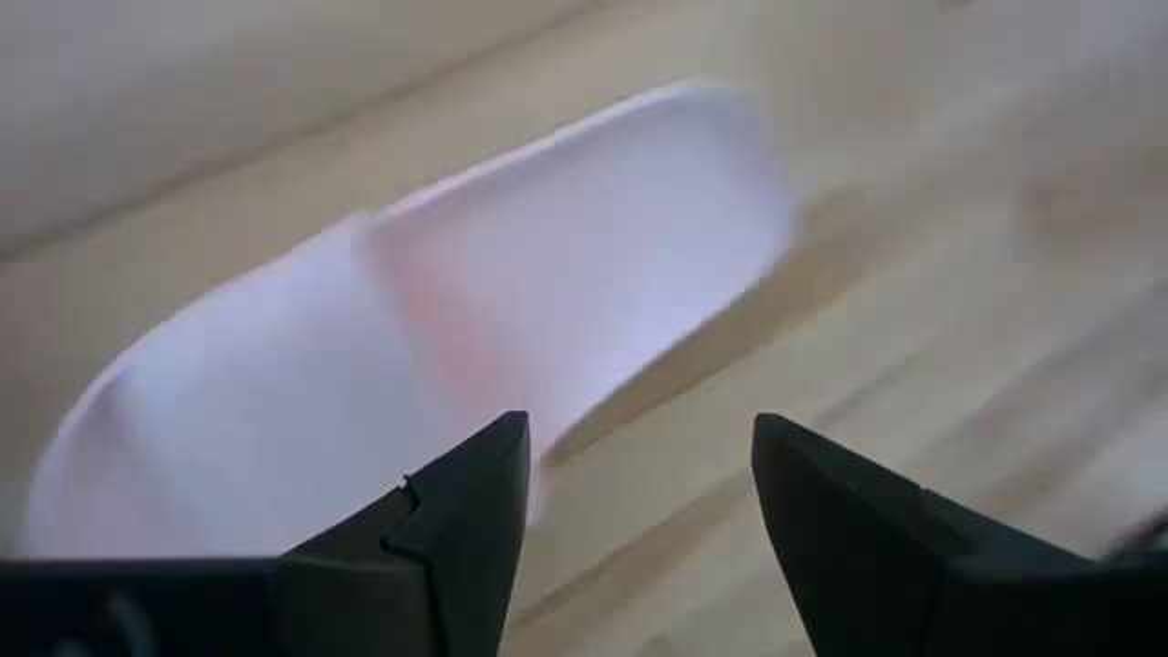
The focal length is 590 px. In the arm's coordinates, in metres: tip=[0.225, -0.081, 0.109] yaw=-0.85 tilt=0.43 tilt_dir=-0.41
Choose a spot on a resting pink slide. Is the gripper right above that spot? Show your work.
Resting pink slide: pixel (484, 300)
Spot straight below the gripper: (518, 353)
Error right in the image: about -0.010 m
Error up in the image: about 0.018 m
Image right, in the arm's axes = (cos(yaw), sin(yaw)) = (cos(-0.85), sin(-0.85)) = (0.660, -0.751)
Image up, in the arm's axes = (-sin(yaw), cos(yaw)) = (0.751, 0.660)
Move = error right * image right + error up * image up = -0.010 * (0.660, -0.751) + 0.018 * (0.751, 0.660) = (0.007, 0.019) m
New position = tip + move = (0.225, -0.081) + (0.007, 0.019) = (0.232, -0.062) m
Distance to move = sqrt(0.007^2 + 0.019^2) = 0.02025 m
Lined up (within 0.02 m)? 0.02025 >= 0.02, so no
